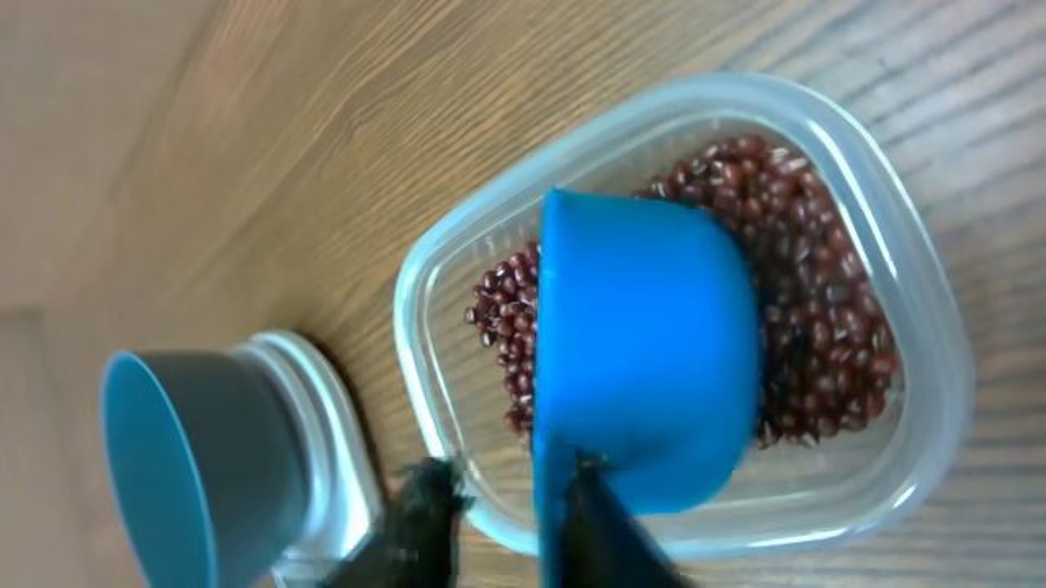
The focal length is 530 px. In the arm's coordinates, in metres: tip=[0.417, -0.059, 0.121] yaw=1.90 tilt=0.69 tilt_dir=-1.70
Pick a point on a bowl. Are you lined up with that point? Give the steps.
Bowl: pixel (808, 495)
Spot straight below the gripper: (724, 345)
Error right in the image ≈ 0.039 m
Error up in the image ≈ -0.019 m
Image right, in the arm's axes = (cos(yaw), sin(yaw)) = (cos(1.90), sin(1.90)) = (-0.323, 0.946)
Image up, in the arm's axes = (-sin(yaw), cos(yaw)) = (-0.946, -0.323)
Move = error right × image right + error up × image up = 0.039 × (-0.323, 0.946) + (-0.019) × (-0.946, -0.323) = (0.005, 0.043) m
New position = tip + move = (0.417, -0.059) + (0.005, 0.043) = (0.422, -0.016) m
Distance to move = √(0.005² + 0.043²) = 0.043 m
Lined up (within 0.02 m)? 0.043 ≥ 0.02, so no
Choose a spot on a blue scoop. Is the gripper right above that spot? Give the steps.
Blue scoop: pixel (618, 288)
Spot straight below the gripper: (724, 345)
Error right in the image ≈ 0.001 m
Error up in the image ≈ 0.031 m
Image right, in the arm's axes = (cos(yaw), sin(yaw)) = (cos(1.90), sin(1.90)) = (-0.323, 0.946)
Image up, in the arm's axes = (-sin(yaw), cos(yaw)) = (-0.946, -0.323)
Move = error right × image right + error up × image up = 0.001 × (-0.323, 0.946) + 0.031 × (-0.946, -0.323) = (-0.030, -0.009) m
New position = tip + move = (0.417, -0.059) + (-0.030, -0.009) = (0.387, -0.068) m
Distance to move = √((-0.030)² + (-0.009)²) = 0.031 m
Lined up (within 0.02 m)? 0.031 ≥ 0.02, so no
